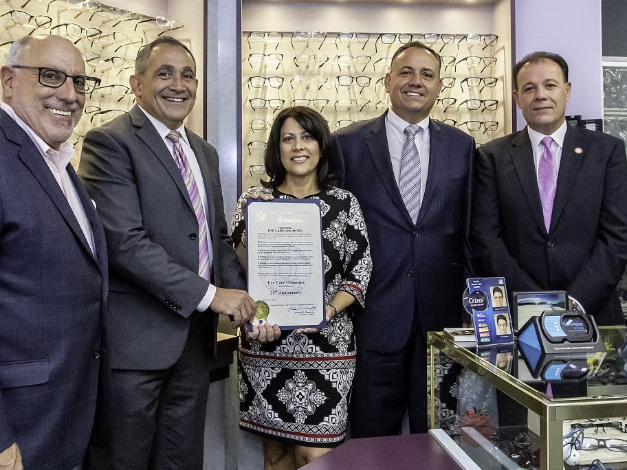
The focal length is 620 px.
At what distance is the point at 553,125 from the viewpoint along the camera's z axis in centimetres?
292

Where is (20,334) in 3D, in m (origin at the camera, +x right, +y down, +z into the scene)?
(-0.80, 0.27, 1.67)

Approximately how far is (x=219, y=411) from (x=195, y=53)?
2.47 metres

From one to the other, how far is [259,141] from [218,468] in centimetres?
246

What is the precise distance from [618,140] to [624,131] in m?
3.29

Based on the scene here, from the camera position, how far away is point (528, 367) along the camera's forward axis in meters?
1.55

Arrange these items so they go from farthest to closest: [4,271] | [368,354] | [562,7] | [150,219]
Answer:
1. [562,7]
2. [368,354]
3. [150,219]
4. [4,271]

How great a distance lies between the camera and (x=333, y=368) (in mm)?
2702

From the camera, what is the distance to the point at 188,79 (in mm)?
2608

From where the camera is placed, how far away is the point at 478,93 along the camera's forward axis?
5.13 m

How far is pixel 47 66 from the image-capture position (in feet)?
6.05

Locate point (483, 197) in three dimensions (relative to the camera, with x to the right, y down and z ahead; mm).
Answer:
(804, -177, 2957)

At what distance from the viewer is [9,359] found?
1.66 metres

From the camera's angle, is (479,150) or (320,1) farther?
(320,1)

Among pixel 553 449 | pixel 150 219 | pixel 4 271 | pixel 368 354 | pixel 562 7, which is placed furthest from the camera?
pixel 562 7

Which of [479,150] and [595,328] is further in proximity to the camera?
[479,150]

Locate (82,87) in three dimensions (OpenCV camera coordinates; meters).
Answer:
(-0.73, -0.47, 1.95)

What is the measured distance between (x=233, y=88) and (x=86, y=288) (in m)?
2.54

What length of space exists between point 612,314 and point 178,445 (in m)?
2.03

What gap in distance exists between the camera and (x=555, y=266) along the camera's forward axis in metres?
2.75

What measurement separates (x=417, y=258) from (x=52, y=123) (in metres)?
1.71

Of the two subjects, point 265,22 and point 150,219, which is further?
point 265,22

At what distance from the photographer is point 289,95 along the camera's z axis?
494 centimetres
